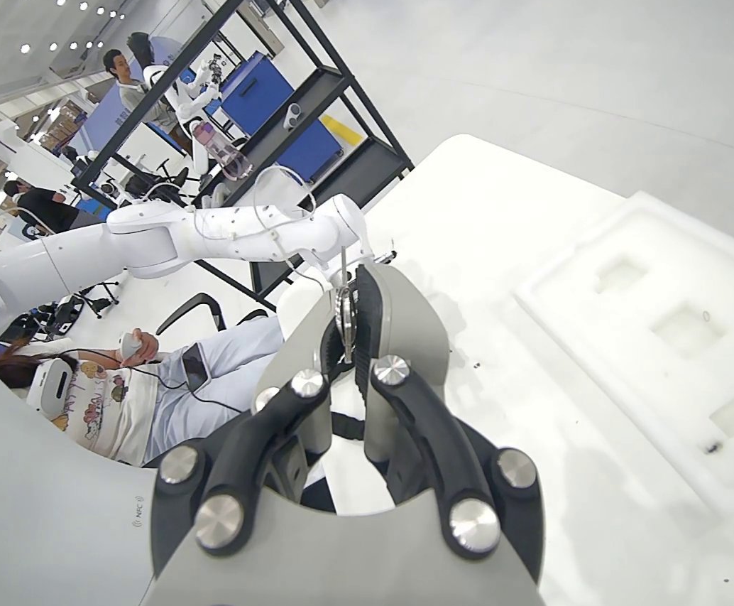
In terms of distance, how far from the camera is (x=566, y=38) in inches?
66.70

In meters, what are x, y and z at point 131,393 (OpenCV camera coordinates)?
(-0.634, 0.243, 0.888)

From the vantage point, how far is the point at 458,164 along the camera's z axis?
70.8 centimetres

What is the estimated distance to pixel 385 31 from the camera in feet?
11.063

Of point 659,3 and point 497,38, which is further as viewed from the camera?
point 497,38

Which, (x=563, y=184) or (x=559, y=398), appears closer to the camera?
(x=559, y=398)

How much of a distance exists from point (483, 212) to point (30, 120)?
752.2cm

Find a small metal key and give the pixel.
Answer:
(343,313)

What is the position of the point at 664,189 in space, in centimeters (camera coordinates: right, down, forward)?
(97.0, -36.9, 105.4)

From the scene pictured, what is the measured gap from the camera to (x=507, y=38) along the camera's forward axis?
202.0 centimetres

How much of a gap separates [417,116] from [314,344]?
242.9 cm

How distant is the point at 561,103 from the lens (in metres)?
1.502

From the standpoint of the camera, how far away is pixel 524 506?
0.065 m

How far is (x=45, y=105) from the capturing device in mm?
4939

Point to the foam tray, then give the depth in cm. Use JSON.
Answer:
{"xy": [696, 354], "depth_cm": 32.5}

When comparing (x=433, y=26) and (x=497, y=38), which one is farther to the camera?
(x=433, y=26)

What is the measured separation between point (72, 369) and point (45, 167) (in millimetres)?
6118

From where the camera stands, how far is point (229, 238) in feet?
1.557

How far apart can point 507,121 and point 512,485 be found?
1.972 meters
